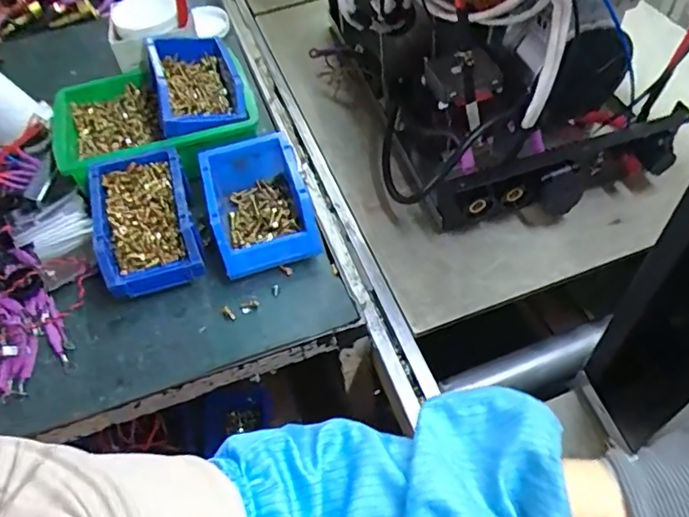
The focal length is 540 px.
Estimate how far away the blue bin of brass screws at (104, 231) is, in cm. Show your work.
Edge pixels: (127, 157), (159, 291)
Real span: about 16.1 cm
Apparent span = sqrt((159 - 127)^2 + (291 - 157)^2) = 138 px
Depth = focal length * real span / apparent span = 540 * 16.1 / 138 = 63.0 cm
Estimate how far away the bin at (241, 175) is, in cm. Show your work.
Edge pixels: (239, 141), (276, 267)
Real span: about 15.3 cm
Apparent span = sqrt((276 - 239)^2 + (267 - 141)^2) = 131 px
Depth = focal length * real span / apparent span = 540 * 15.3 / 131 = 63.1 cm
